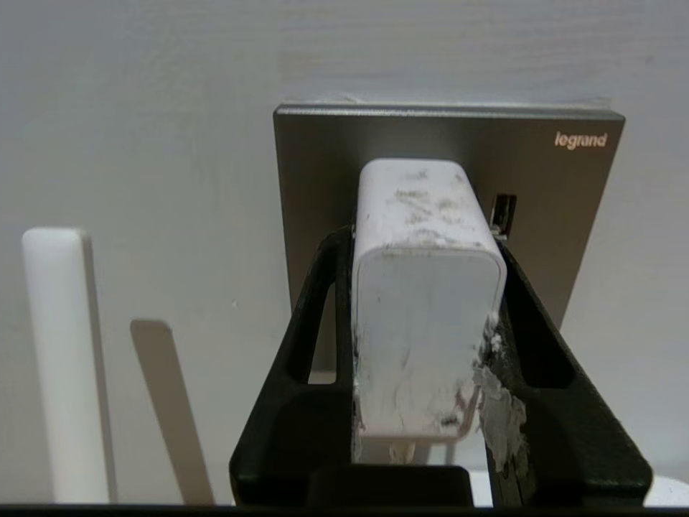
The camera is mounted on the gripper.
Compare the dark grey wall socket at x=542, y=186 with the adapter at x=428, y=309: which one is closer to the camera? The nearer one is the adapter.
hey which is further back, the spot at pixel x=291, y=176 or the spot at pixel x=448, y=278 the spot at pixel x=291, y=176
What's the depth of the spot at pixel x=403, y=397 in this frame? Its depth is about 107 millimeters.
